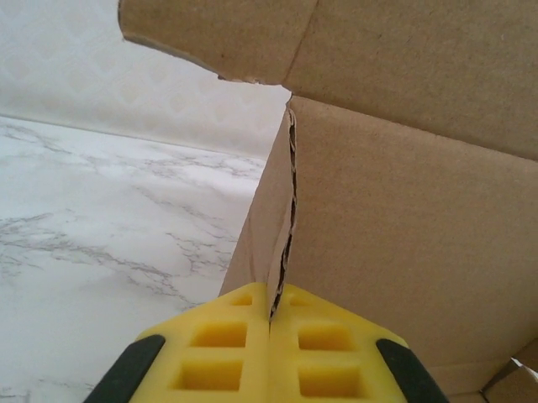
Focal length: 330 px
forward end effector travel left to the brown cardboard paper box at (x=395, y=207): 4.3 cm
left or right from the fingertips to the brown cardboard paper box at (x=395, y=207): right
